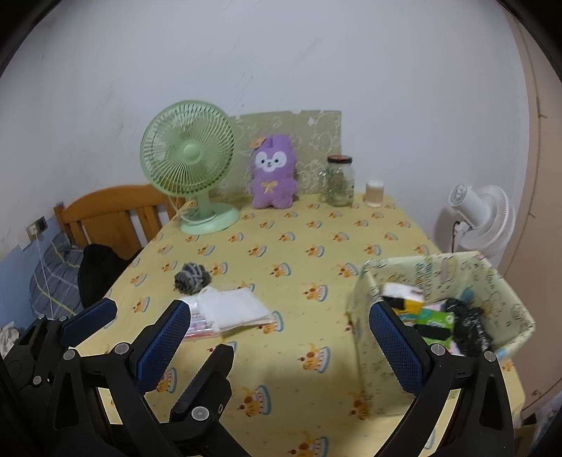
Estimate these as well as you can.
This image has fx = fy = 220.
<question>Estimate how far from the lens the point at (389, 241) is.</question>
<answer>The depth is 42.9 cm.</answer>
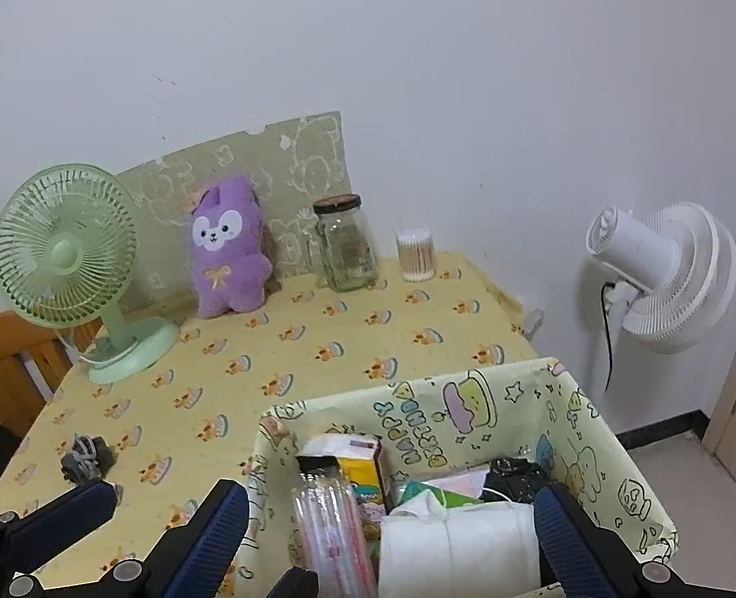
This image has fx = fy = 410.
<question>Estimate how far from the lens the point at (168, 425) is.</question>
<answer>The depth is 40.8 cm.</answer>
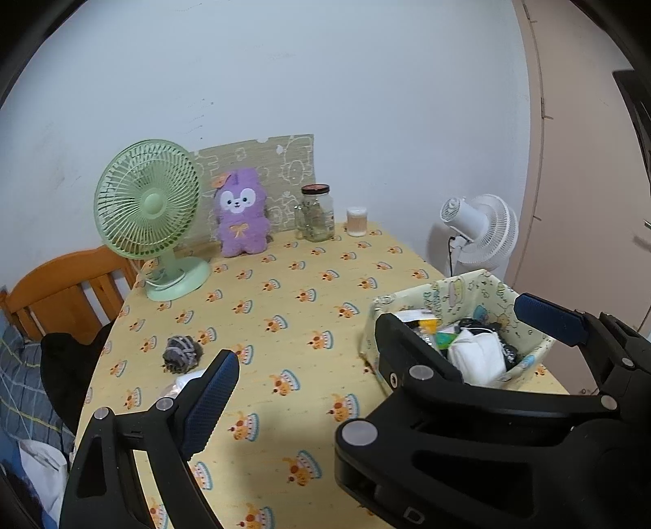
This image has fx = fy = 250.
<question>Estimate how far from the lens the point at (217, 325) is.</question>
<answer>The depth is 39.0 cm.</answer>
